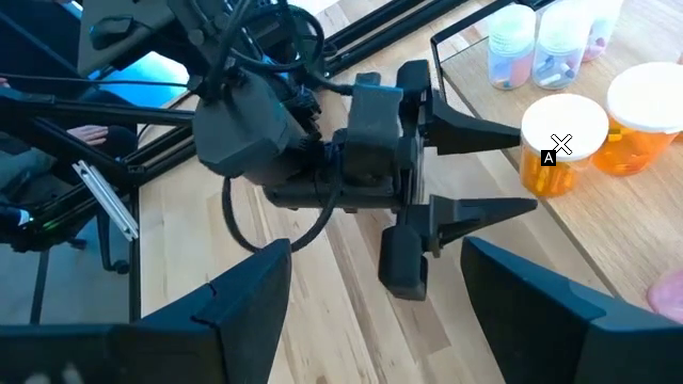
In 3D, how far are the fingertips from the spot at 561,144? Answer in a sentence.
The separation between the fingertips and the spot at 561,144 measures 15.8 centimeters.

